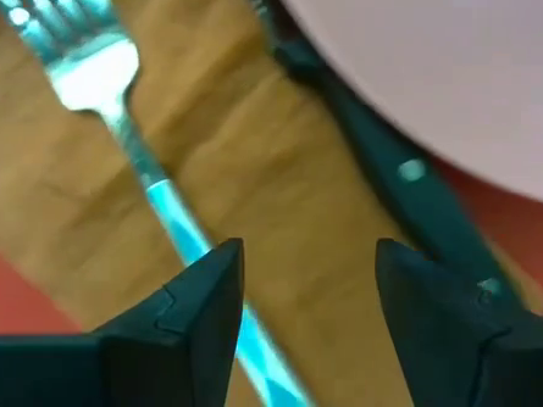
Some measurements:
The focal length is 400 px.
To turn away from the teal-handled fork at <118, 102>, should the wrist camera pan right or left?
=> right
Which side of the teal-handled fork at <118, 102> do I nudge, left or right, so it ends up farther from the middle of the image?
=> right
